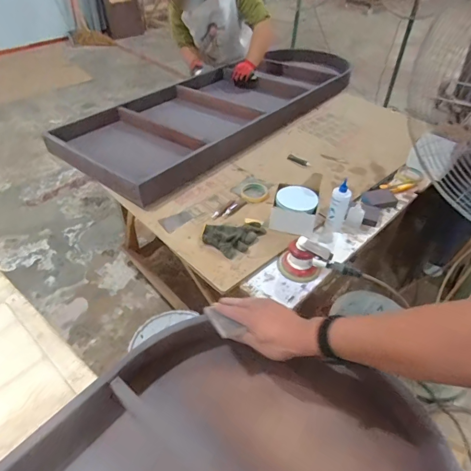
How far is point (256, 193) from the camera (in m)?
1.237
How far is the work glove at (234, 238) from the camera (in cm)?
110.0
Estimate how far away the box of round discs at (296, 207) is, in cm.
113.7
